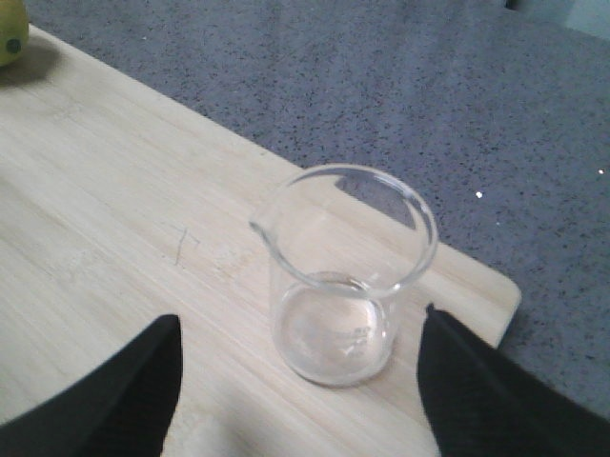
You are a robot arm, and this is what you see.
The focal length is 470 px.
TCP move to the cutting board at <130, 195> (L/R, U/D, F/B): Left: 8.1 centimetres, up: 0.5 centimetres, forward: 10.9 centimetres
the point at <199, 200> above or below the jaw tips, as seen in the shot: Above
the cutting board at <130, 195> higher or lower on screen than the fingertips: Higher
